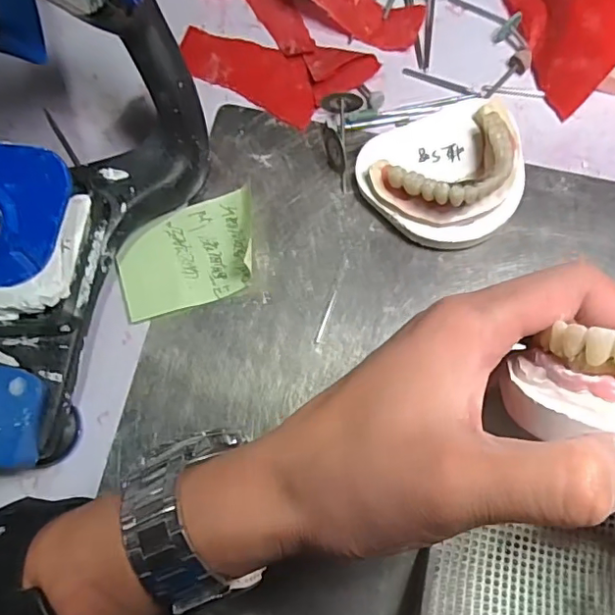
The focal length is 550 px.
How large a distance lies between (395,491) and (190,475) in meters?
0.072

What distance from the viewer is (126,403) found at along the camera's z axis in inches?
10.27

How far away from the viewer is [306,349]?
0.845 ft

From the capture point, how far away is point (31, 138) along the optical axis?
308 millimetres

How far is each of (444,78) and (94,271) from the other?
0.197 m

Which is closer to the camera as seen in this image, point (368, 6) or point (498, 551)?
point (498, 551)

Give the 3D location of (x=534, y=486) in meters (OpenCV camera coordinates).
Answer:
(0.052, 0.041, 0.117)

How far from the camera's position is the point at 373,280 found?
0.871ft

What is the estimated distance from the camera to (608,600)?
0.192 metres

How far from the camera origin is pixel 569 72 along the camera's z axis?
10.74 inches

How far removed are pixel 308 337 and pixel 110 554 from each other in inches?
4.94

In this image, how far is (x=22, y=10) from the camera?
0.719ft

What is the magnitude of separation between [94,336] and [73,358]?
0.082 ft

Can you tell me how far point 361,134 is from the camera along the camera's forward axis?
0.286 metres

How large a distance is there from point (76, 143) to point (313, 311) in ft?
0.494

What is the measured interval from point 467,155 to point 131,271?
0.560ft

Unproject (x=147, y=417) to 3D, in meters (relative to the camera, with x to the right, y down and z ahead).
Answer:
(-0.073, 0.052, 0.256)

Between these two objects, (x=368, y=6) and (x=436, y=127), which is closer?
(x=436, y=127)

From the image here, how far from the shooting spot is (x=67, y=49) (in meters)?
0.323

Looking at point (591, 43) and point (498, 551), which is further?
point (591, 43)

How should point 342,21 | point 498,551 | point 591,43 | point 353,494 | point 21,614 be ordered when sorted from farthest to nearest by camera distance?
point 342,21
point 591,43
point 498,551
point 21,614
point 353,494

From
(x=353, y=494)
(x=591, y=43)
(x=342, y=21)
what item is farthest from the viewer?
(x=342, y=21)

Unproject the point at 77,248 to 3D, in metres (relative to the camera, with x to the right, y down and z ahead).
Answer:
(-0.093, -0.022, 0.243)
